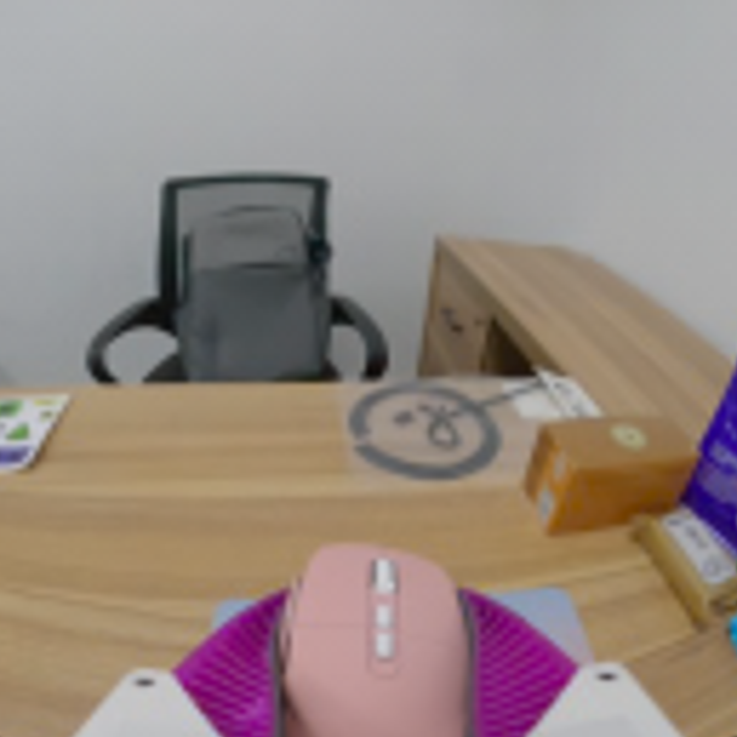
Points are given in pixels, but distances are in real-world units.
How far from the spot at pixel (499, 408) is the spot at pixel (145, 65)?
149 cm
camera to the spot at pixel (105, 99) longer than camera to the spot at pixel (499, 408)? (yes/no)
yes
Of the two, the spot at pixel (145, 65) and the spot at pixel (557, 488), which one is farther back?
the spot at pixel (145, 65)
